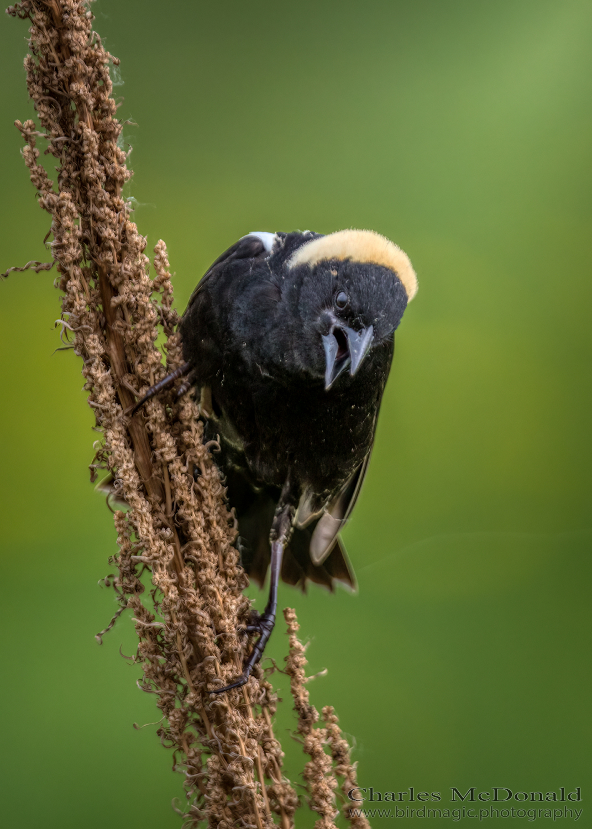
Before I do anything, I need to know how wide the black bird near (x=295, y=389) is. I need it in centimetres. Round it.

5 cm

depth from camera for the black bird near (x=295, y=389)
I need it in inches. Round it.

7 in

